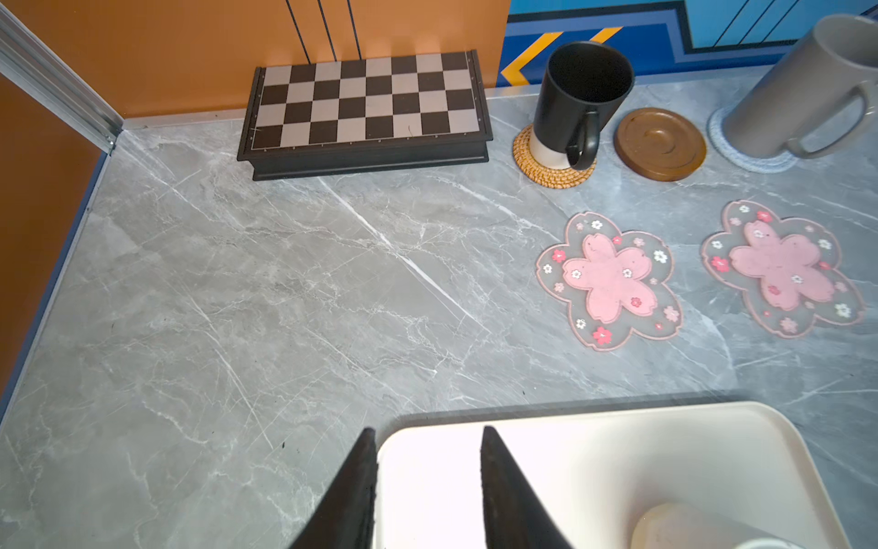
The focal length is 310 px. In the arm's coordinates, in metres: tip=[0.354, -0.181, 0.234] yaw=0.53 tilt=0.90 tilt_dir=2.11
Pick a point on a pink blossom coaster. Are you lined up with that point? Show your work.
Pink blossom coaster: at (608, 271)
Going straight down, the gripper lands at: (427, 430)
Gap right in the image ≈ 0.206 m
Gap up in the image ≈ 0.149 m
Image right, in the arm's axes = (cos(yaw), sin(yaw)) = (cos(0.53), sin(0.53)) = (0.863, 0.506)
Image up, in the arm's axes = (-sin(yaw), cos(yaw)) = (-0.506, 0.863)
Move = gap right × image right + gap up × image up = 0.206 × (0.863, 0.506) + 0.149 × (-0.506, 0.863) = (0.102, 0.233) m
Goal = tip + move = (0.354, -0.181) + (0.102, 0.233) = (0.456, 0.052) m
Distance to move = √(0.102² + 0.233²) = 0.254 m
Lined up (within 0.02 m)? 0.254 ≥ 0.02, so no
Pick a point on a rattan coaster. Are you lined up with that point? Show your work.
Rattan coaster: at (559, 176)
Going straight down, the gripper lands at: (427, 430)
Gap right in the image ≈ 0.172 m
Gap up in the image ≈ 0.271 m
Image right, in the arm's axes = (cos(yaw), sin(yaw)) = (cos(0.53), sin(0.53)) = (0.863, 0.506)
Image up, in the arm's axes = (-sin(yaw), cos(yaw)) = (-0.506, 0.863)
Move = gap right × image right + gap up × image up = 0.172 × (0.863, 0.506) + 0.271 × (-0.506, 0.863) = (0.011, 0.321) m
Goal = tip + move = (0.354, -0.181) + (0.011, 0.321) = (0.365, 0.140) m
Distance to move = √(0.011² + 0.321²) = 0.321 m
Lined up (within 0.02 m)? 0.321 ≥ 0.02, so no
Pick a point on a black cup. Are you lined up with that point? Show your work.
Black cup: at (590, 73)
Going straight down, the gripper lands at: (427, 430)
Gap right in the image ≈ 0.189 m
Gap up in the image ≈ 0.342 m
Image right, in the arm's axes = (cos(yaw), sin(yaw)) = (cos(0.53), sin(0.53)) = (0.863, 0.506)
Image up, in the arm's axes = (-sin(yaw), cos(yaw)) = (-0.506, 0.863)
Move = gap right × image right + gap up × image up = 0.189 × (0.863, 0.506) + 0.342 × (-0.506, 0.863) = (-0.010, 0.391) m
Goal = tip + move = (0.354, -0.181) + (-0.010, 0.391) = (0.344, 0.210) m
Distance to move = √((-0.010)² + 0.391²) = 0.391 m
Lined up (within 0.02 m)? 0.391 ≥ 0.02, so no
